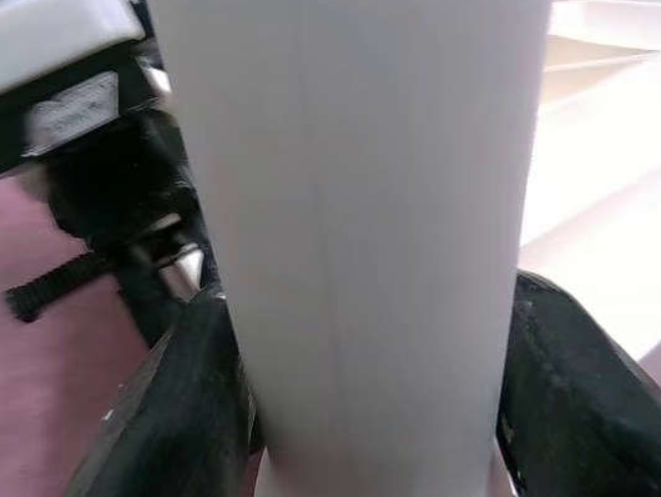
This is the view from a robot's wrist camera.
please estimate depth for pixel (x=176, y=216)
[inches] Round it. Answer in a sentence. The depth is 6 inches.
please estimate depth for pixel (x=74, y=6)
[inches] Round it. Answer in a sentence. The depth is 4 inches.
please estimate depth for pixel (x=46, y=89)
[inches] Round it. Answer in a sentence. The depth is 4 inches.
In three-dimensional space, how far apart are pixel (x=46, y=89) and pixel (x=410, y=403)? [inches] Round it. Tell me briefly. Somewhere around 4 inches.
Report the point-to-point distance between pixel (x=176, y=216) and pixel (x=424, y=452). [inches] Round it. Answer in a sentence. The distance is about 4 inches.
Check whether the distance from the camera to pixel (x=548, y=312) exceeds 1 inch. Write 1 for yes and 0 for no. 1
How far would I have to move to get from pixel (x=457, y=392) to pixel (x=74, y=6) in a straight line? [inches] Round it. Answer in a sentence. It's about 4 inches.
